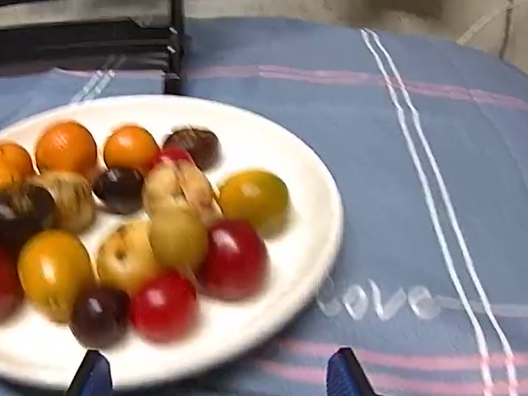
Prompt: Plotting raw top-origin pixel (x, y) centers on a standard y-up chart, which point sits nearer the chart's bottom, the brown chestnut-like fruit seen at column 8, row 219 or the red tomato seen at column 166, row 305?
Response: the brown chestnut-like fruit

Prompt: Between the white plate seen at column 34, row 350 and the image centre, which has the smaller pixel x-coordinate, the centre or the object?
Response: the object

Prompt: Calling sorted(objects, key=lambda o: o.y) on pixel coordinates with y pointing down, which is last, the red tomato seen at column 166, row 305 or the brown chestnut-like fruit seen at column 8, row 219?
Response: the red tomato

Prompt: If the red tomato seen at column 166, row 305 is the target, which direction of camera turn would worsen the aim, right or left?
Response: right

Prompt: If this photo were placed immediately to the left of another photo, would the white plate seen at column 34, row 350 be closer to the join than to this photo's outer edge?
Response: no

